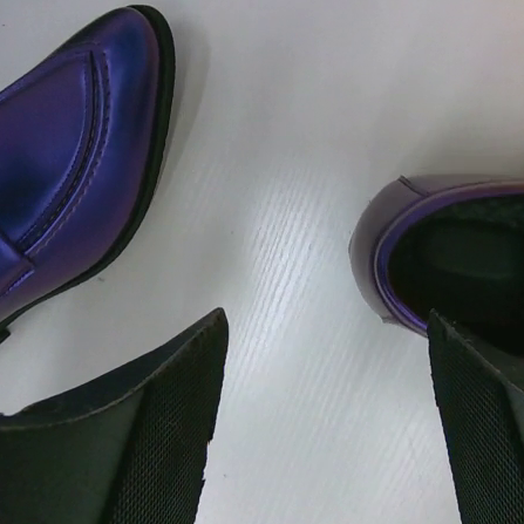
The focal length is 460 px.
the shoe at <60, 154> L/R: Left
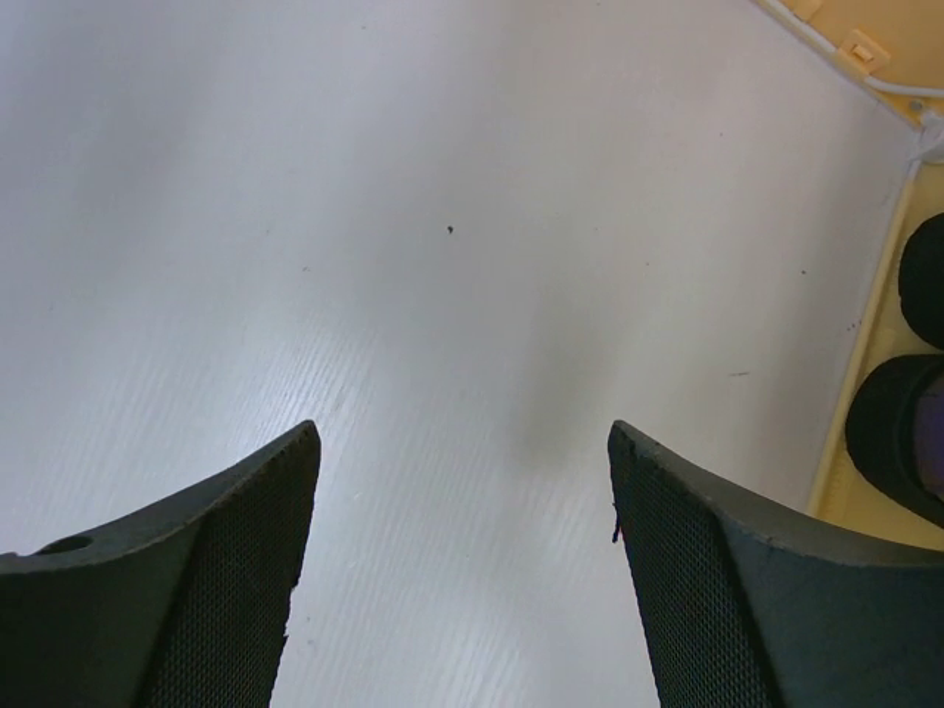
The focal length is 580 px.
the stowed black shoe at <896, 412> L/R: Right
